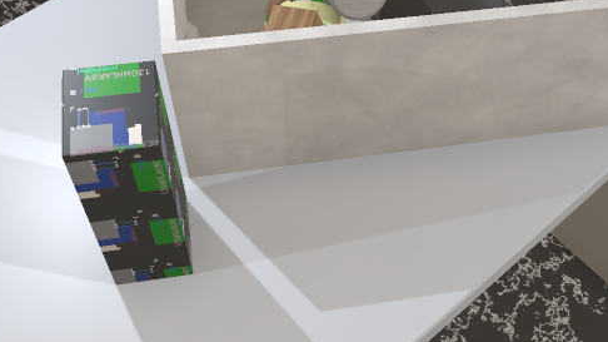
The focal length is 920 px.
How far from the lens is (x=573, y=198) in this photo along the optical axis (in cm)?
80.3

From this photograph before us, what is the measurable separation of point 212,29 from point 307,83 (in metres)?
0.21

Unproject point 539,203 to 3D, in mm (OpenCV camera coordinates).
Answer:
(208, 29, 800)

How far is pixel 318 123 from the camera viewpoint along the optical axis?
30.56 inches

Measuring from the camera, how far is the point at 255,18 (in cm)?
91.5

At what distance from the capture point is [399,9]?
0.91 metres

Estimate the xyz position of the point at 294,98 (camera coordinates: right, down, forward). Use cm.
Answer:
(-0.7, -5.8, 74.2)

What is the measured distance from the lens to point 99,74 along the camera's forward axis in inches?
25.19

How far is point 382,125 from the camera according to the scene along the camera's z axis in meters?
0.79

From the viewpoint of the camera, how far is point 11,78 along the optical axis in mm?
881

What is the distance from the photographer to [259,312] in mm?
750

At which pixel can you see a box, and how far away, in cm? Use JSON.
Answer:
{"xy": [126, 169], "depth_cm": 62.7}
